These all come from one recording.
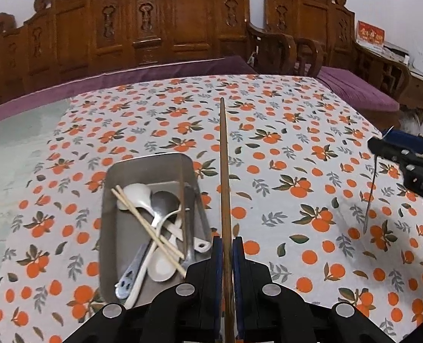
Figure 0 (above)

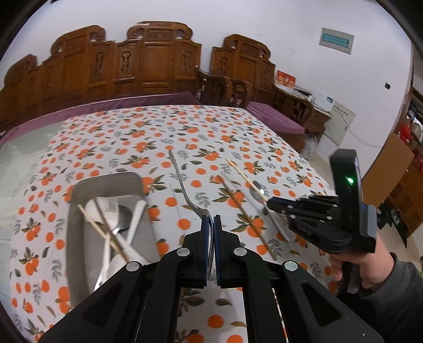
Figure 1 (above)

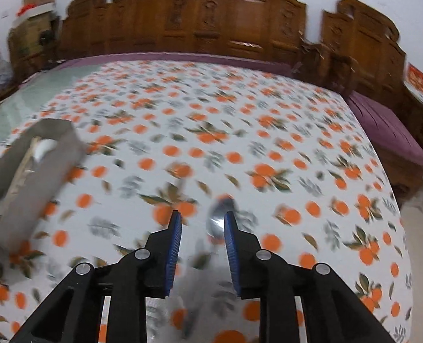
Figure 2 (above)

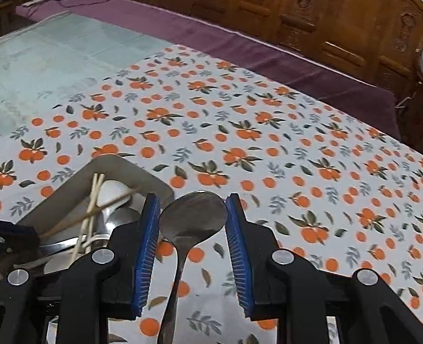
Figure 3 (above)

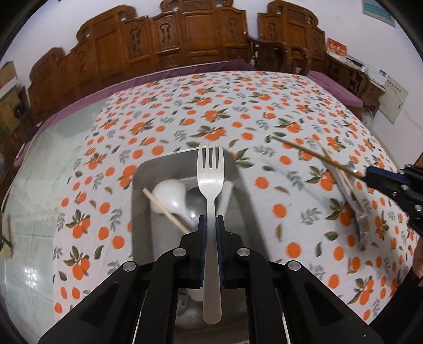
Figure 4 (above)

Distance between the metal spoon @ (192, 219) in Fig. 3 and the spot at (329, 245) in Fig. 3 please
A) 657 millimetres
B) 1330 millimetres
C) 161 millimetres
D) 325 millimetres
D)
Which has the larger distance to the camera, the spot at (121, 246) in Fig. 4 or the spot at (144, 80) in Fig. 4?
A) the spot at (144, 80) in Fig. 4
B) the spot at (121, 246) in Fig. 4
A)
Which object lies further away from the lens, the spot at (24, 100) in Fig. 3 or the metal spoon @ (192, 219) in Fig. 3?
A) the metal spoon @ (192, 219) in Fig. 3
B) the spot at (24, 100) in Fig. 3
B)
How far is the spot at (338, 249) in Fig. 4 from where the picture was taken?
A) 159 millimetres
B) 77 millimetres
A)
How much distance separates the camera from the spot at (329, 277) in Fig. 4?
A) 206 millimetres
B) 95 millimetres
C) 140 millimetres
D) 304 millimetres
C)
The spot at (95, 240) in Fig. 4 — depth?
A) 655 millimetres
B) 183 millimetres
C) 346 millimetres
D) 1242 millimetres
B)
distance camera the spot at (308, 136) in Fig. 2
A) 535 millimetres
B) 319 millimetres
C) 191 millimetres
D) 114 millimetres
B)
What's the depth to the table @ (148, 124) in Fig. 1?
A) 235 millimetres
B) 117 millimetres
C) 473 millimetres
C)
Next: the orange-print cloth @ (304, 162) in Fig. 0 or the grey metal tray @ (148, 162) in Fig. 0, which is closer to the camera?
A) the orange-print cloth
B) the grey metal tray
B)
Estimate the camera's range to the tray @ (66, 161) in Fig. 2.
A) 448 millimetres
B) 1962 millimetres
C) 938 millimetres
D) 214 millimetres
D)
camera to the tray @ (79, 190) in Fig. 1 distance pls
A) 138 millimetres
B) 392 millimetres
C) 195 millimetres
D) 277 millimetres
C)
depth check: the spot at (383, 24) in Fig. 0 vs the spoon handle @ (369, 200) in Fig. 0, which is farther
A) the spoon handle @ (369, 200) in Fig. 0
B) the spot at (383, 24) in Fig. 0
B)
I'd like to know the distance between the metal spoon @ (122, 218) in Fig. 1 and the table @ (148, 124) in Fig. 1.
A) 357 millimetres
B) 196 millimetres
A)
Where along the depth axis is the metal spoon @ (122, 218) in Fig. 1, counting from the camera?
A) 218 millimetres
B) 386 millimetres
A)
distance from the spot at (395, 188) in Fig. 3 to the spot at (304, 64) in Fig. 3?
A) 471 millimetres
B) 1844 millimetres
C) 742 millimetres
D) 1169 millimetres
C)
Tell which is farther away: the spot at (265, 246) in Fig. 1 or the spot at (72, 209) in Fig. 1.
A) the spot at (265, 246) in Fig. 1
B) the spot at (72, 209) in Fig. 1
A)
